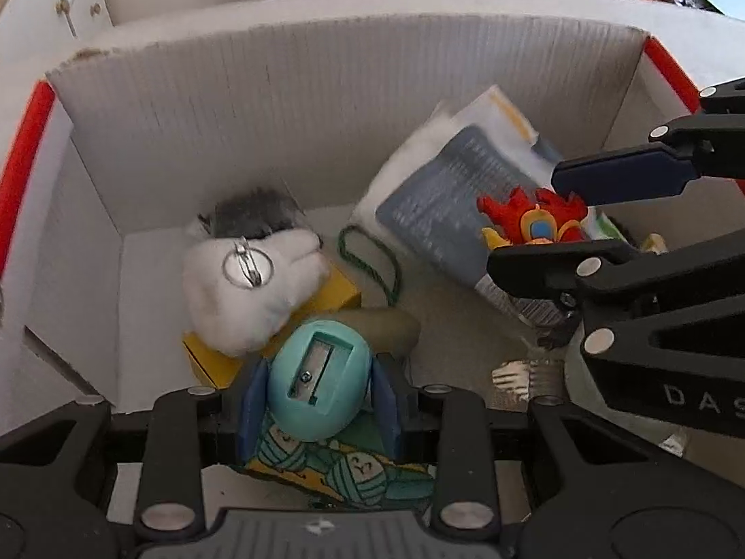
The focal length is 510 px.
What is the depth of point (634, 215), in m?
0.227
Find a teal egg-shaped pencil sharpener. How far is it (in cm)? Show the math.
Position in the image: (321, 380)
Edge pixels: (306, 440), (330, 320)
Size in pixels = √((330 - 306)² + (440 - 320)²) = 122 px
Actual size ≈ 3.7 cm
Depth = focal length × actual size / size in pixels = 510 × 3.7 / 122 = 15.5 cm
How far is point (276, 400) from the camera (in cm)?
14.1
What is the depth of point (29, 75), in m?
0.368
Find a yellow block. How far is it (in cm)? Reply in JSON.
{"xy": [216, 357], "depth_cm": 18.9}
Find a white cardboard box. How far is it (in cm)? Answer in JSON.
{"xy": [324, 77], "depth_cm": 20.8}
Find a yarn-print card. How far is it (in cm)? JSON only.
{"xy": [345, 472], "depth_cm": 15.2}
